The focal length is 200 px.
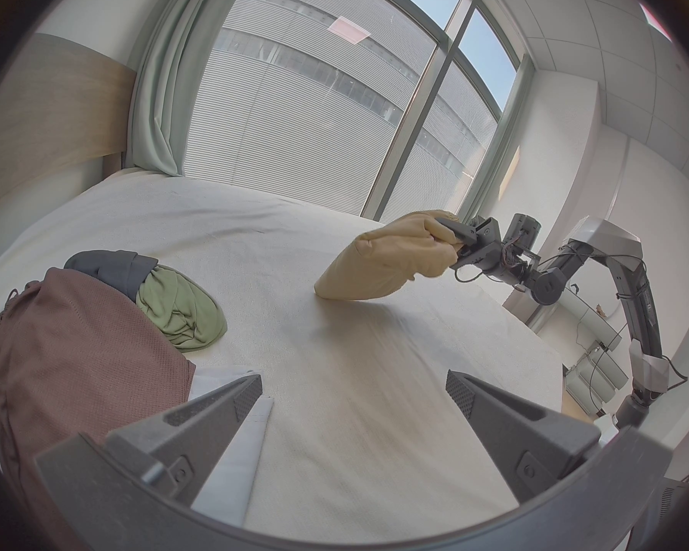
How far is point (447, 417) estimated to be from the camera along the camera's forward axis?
246 mm

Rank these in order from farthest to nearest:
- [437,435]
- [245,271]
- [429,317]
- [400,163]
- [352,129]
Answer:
1. [400,163]
2. [352,129]
3. [429,317]
4. [245,271]
5. [437,435]

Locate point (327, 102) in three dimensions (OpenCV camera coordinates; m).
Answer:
(-0.111, -1.036, 0.960)

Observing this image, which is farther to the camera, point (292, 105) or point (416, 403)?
point (292, 105)

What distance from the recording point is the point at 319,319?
34.0cm

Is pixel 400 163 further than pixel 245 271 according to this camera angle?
Yes

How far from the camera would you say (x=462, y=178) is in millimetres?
1627

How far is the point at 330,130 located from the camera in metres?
1.077

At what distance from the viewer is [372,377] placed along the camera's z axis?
27.6cm

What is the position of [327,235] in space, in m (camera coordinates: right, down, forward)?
(-0.065, -0.153, 0.743)

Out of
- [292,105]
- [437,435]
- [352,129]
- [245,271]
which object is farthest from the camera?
[352,129]

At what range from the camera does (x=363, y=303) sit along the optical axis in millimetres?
434

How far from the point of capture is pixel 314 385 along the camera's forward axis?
0.761 ft

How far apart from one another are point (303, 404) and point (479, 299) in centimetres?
90.7

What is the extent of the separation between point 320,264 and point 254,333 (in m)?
0.283

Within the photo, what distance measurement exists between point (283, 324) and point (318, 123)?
122.9cm

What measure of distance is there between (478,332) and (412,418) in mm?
429

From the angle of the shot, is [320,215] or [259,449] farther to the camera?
[320,215]

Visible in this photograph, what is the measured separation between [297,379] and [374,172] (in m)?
1.500

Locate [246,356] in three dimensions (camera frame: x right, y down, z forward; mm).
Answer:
(-126, 103, 229)

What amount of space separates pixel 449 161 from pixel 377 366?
1852 millimetres

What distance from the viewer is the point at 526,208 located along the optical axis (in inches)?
54.96

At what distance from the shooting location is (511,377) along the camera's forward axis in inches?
14.86
